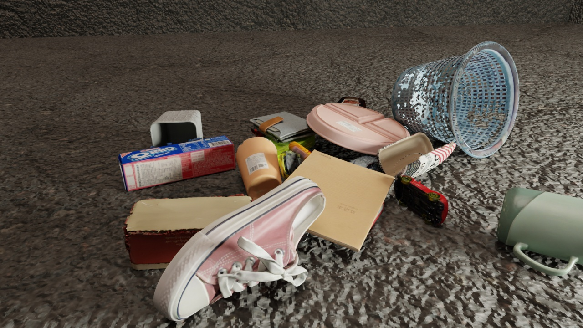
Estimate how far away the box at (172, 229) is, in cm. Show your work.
Edge pixels: (132, 208), (250, 202)
Actual size across the line of sight ≈ 16.3 cm
Size in the image = sqrt((250 - 132)^2 + (208 - 202)^2) = 118 px
Focal length ≈ 420 px
Distance = focal length * actual size / size in the image = 420 * 16.3 / 118 = 58.0 cm
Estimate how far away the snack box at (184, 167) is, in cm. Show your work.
Edge pixels: (121, 173), (234, 152)
Actual size across the line of sight ≈ 21.6 cm
Size in the image = sqrt((234 - 121)^2 + (173 - 152)^2) = 115 px
Distance = focal length * actual size / size in the image = 420 * 21.6 / 115 = 78.9 cm
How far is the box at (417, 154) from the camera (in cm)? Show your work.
Edge pixels: (383, 171), (454, 142)
Actual size across the line of sight ≈ 14.3 cm
Size in the image = sqrt((454 - 383)^2 + (171 - 142)^2) = 77 px
Distance = focal length * actual size / size in the image = 420 * 14.3 / 77 = 78.0 cm
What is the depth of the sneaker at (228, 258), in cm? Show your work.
Edge pixels: (153, 303), (324, 208)
Actual size across the line of sight ≈ 22.7 cm
Size in the image = sqrt((324 - 153)^2 + (303 - 208)^2) = 196 px
Distance = focal length * actual size / size in the image = 420 * 22.7 / 196 = 48.6 cm
